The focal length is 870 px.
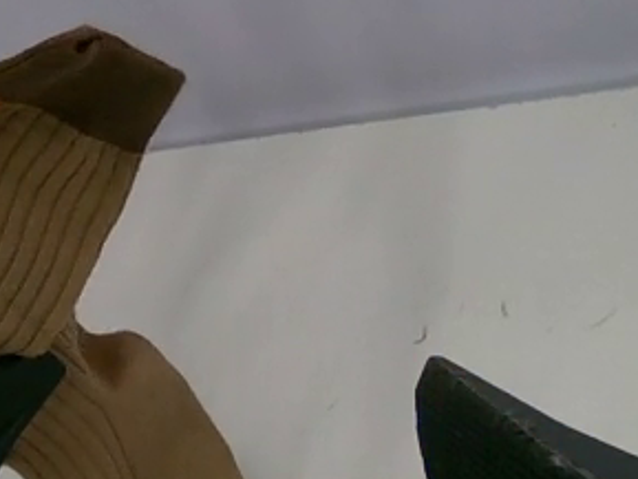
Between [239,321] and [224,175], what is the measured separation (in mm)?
152

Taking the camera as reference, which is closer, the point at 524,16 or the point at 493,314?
the point at 493,314

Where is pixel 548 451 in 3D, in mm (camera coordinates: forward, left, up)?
(107, -27, -25)

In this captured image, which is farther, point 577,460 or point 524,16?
point 524,16

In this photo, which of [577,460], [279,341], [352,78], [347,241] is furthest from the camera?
[352,78]

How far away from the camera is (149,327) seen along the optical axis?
50.7cm

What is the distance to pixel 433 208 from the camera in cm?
52.0

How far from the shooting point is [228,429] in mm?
431

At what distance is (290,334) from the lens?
472 mm

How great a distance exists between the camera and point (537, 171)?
20.53 inches

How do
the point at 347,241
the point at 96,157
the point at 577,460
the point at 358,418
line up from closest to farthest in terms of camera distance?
the point at 577,460
the point at 96,157
the point at 358,418
the point at 347,241

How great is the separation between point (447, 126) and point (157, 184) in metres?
0.206

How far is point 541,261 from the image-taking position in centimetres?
46.6

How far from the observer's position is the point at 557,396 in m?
0.400

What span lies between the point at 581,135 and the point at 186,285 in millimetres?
247

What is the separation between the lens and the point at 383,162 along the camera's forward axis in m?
0.568

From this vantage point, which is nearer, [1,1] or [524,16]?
[524,16]

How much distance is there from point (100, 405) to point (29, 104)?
108 mm

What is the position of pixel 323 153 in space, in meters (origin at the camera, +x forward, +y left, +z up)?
(0.596, -0.001, 0.058)

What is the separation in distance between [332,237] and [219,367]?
110 mm

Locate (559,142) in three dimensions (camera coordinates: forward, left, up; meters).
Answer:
(0.535, -0.137, 0.056)

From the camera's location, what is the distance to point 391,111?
63.5 centimetres

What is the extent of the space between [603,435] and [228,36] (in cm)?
37.6
